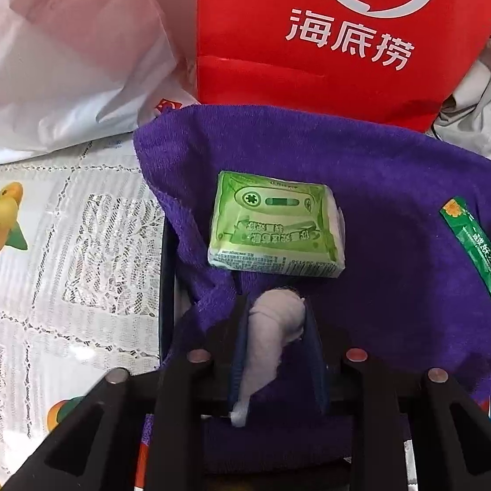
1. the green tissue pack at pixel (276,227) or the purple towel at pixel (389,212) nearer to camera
The green tissue pack
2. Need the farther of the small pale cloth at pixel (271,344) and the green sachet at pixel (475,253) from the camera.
The green sachet
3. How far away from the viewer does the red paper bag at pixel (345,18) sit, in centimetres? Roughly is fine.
~14cm
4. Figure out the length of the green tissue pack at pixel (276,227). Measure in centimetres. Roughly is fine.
~7cm
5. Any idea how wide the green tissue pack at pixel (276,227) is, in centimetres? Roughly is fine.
~5cm
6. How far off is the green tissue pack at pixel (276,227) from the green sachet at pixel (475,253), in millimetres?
~186mm
